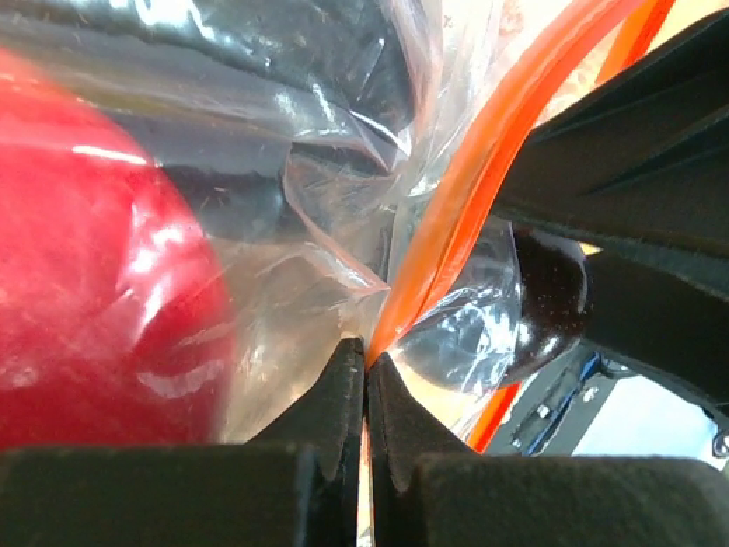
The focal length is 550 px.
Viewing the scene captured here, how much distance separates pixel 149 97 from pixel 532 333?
109 millimetres

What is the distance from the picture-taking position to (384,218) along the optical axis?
166 millimetres

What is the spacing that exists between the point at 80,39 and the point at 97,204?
33 millimetres

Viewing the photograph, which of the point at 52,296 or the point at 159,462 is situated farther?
the point at 52,296

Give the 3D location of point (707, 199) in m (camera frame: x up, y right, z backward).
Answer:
(0.016, 0.072, -0.114)

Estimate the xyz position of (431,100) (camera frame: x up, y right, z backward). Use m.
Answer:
(0.057, 0.022, -0.182)

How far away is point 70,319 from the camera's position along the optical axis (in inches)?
4.16

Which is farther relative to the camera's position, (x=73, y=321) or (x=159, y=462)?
(x=73, y=321)

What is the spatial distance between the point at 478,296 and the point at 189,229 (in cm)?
7.0

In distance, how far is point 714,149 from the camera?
4.68 inches

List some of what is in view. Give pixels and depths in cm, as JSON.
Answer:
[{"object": "orange zip strip", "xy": [470, 184], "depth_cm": 11.8}]

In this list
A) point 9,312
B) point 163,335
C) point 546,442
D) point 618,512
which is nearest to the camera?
point 618,512

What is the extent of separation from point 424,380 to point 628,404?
1.167 ft

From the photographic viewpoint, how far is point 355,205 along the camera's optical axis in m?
0.16

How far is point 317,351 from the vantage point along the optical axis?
0.510ft

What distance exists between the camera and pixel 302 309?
0.15 metres

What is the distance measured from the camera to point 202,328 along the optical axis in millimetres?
131

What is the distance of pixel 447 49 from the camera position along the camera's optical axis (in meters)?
0.18
